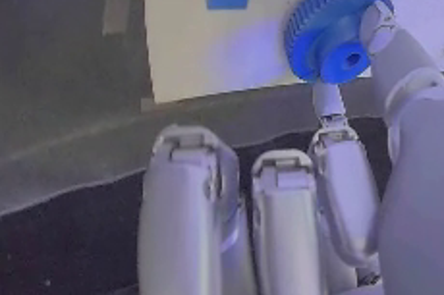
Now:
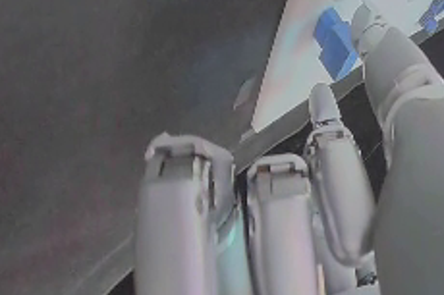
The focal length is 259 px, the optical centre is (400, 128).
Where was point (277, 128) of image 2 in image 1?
[228, 115]
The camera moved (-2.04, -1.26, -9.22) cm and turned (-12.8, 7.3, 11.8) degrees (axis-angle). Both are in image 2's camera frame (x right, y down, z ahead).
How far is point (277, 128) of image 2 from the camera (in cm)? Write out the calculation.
In image 1: (228, 115)
Lens distortion: too large to triangulate
Depth ≈ 22.4 cm
